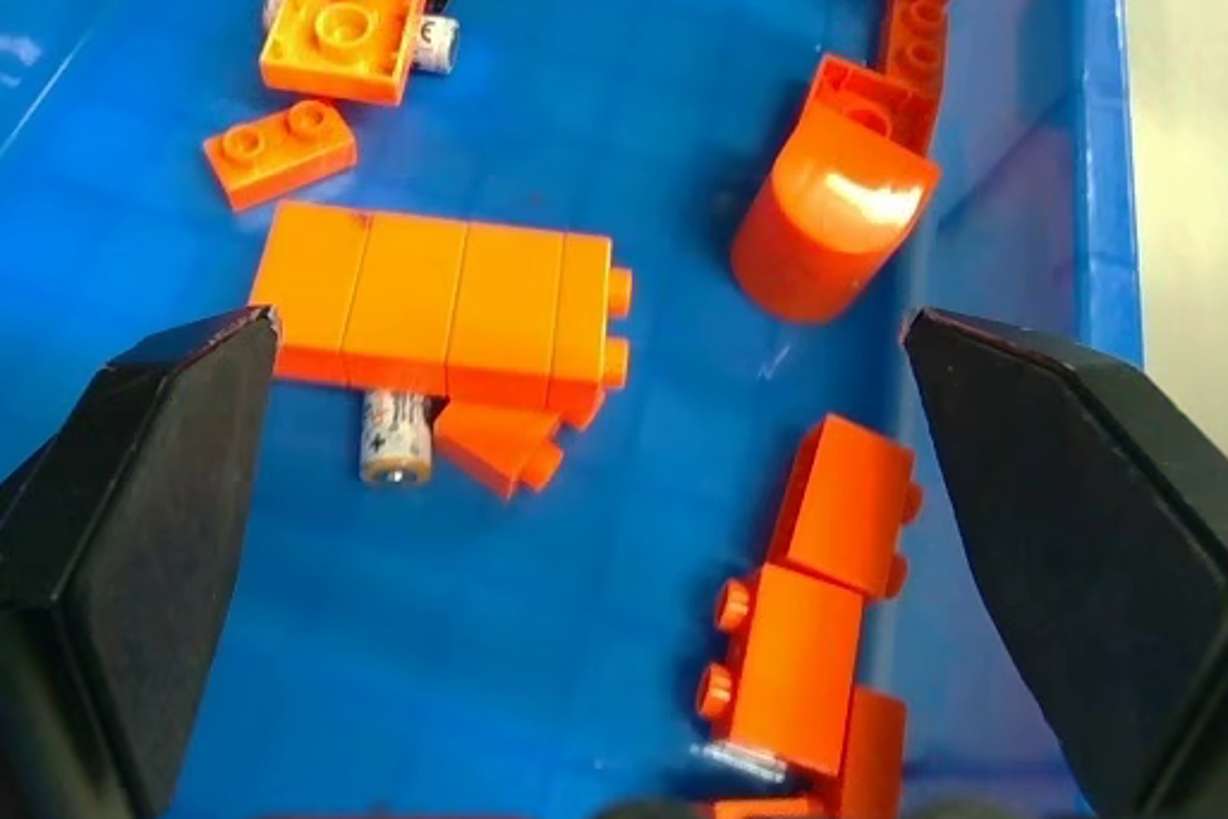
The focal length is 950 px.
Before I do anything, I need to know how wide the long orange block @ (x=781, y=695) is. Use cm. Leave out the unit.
2.0

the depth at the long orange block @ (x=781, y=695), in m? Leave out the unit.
0.154

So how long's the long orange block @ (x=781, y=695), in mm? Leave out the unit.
29

